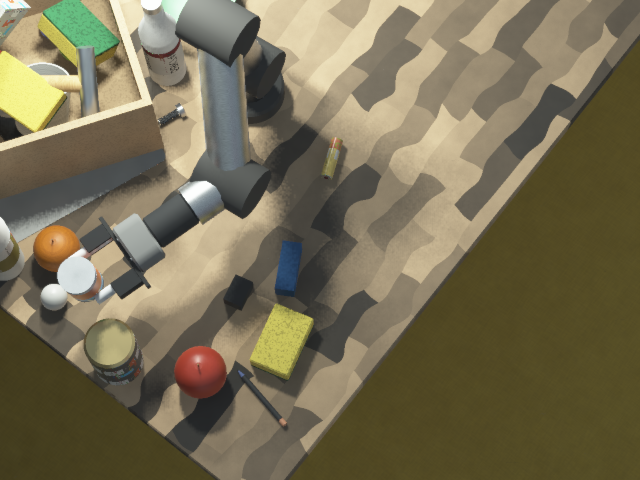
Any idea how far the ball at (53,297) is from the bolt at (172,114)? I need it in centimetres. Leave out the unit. 35
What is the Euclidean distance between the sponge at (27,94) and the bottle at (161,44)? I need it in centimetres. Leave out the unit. 21
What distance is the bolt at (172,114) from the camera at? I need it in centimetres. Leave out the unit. 248
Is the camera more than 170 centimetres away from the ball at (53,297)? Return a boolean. true
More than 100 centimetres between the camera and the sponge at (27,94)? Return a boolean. true
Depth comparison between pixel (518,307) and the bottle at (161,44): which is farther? pixel (518,307)
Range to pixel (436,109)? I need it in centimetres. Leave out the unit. 250
